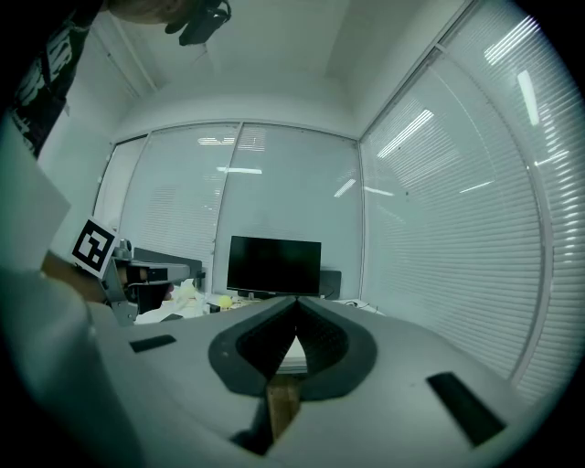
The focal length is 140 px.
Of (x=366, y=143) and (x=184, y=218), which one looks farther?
(x=366, y=143)

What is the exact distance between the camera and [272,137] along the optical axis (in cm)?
120.1

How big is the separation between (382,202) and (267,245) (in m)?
0.934

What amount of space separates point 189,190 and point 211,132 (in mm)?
689

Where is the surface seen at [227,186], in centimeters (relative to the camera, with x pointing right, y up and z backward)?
(-58.7, 39.8, -109.3)

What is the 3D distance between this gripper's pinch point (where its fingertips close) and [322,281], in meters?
1.026

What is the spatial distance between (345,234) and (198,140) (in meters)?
1.749

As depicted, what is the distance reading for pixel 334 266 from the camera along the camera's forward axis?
1121 mm

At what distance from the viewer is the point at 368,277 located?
41.42 inches

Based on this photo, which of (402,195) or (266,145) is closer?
(402,195)

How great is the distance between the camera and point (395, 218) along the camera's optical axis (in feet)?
2.731

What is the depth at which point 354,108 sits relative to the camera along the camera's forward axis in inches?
52.59

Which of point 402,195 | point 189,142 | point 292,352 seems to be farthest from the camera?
point 189,142

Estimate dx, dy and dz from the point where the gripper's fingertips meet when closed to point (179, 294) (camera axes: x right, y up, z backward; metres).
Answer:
(-0.740, -0.355, -0.588)

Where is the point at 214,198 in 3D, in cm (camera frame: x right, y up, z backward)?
(-68.6, 28.2, -106.2)

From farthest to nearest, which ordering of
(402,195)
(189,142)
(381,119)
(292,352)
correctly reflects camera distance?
(189,142)
(381,119)
(402,195)
(292,352)

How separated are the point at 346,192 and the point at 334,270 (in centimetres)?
71.5

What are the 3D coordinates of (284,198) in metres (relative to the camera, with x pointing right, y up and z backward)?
(-0.085, 0.278, -1.138)

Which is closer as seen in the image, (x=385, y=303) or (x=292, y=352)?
(x=292, y=352)

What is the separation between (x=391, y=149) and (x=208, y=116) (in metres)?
1.890

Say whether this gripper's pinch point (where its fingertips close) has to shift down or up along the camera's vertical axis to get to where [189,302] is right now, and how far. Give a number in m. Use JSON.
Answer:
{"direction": "down", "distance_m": 0.408}

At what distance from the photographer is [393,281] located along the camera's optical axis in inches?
30.76

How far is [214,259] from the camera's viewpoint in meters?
1.008

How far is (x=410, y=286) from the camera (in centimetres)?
64.1

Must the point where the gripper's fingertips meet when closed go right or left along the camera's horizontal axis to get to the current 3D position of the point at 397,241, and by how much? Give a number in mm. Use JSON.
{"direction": "right", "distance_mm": 692}

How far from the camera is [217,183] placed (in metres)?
1.080

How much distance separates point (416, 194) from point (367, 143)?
2.700 feet
